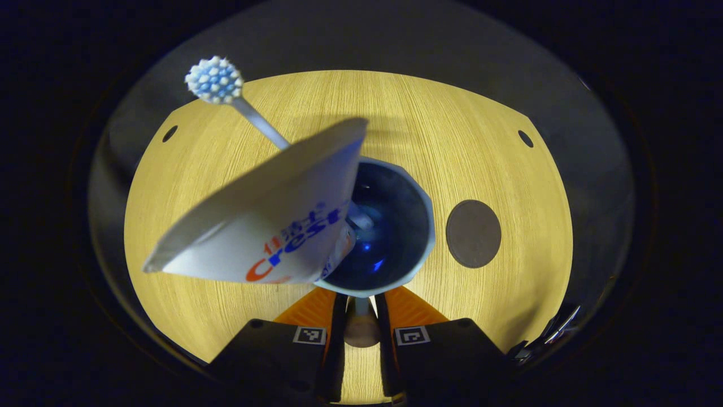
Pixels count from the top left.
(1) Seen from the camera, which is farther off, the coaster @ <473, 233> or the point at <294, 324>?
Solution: coaster @ <473, 233>
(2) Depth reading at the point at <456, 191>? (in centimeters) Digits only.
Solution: 24.1
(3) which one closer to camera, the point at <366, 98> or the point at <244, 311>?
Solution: point at <244, 311>
